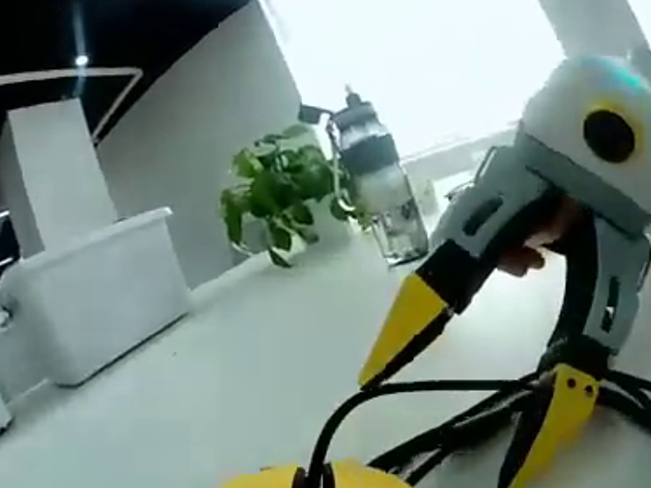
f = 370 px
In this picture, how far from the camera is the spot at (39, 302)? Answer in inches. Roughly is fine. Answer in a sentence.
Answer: The camera is 19 inches from the spot at (39, 302).
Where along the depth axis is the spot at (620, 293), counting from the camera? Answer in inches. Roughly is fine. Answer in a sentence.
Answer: It's about 5 inches away.
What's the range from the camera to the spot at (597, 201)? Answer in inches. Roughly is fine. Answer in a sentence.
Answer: The camera is 5 inches from the spot at (597, 201).
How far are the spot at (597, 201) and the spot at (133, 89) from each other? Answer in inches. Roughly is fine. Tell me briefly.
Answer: About 159 inches, straight-line.
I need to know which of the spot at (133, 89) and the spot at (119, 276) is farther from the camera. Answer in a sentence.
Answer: The more distant is the spot at (133, 89).
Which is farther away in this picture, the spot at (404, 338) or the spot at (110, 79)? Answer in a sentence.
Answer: The spot at (110, 79) lies farther out.
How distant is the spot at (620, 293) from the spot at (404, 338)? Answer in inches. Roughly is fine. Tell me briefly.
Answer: roughly 4 inches
